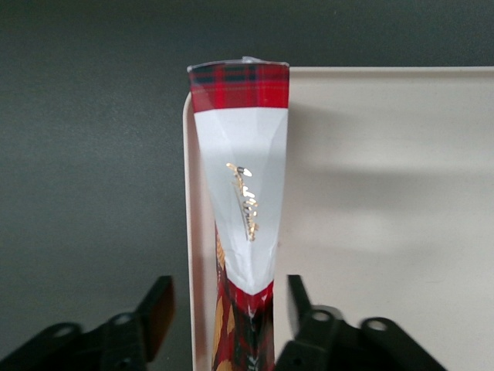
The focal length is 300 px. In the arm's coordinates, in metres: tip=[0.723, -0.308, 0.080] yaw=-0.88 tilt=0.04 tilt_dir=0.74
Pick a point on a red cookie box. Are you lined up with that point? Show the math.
Red cookie box: pixel (241, 178)
Going straight down, the gripper lands at: (227, 285)
Error right in the image ≈ 0.009 m
Error up in the image ≈ 0.063 m
Image right, in the arm's axes = (cos(yaw), sin(yaw)) = (cos(-0.88), sin(-0.88)) = (0.637, -0.771)
Image up, in the arm's axes = (-sin(yaw), cos(yaw)) = (0.771, 0.637)
Move = error right · image right + error up · image up = 0.009 · (0.637, -0.771) + 0.063 · (0.771, 0.637) = (0.054, 0.033) m
Target = tip + move = (0.723, -0.308) + (0.054, 0.033) = (0.777, -0.275) m
Length of the move = √(0.054² + 0.033²) = 0.063 m
Lined up (within 0.02 m)? 0.063 ≥ 0.02, so no
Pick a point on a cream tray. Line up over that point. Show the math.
Cream tray: pixel (386, 231)
Going straight down, the gripper lands at: (227, 285)
Error right in the image ≈ 0.118 m
Error up in the image ≈ 0.010 m
Image right, in the arm's axes = (cos(yaw), sin(yaw)) = (cos(-0.88), sin(-0.88)) = (0.637, -0.771)
Image up, in the arm's axes = (-sin(yaw), cos(yaw)) = (0.771, 0.637)
Move = error right · image right + error up · image up = 0.118 · (0.637, -0.771) + 0.010 · (0.771, 0.637) = (0.083, -0.085) m
Target = tip + move = (0.723, -0.308) + (0.083, -0.085) = (0.806, -0.393) m
Length of the move = √(0.083² + (-0.085)²) = 0.119 m
Already lined up (within 0.02 m)? 0.119 ≥ 0.02, so no
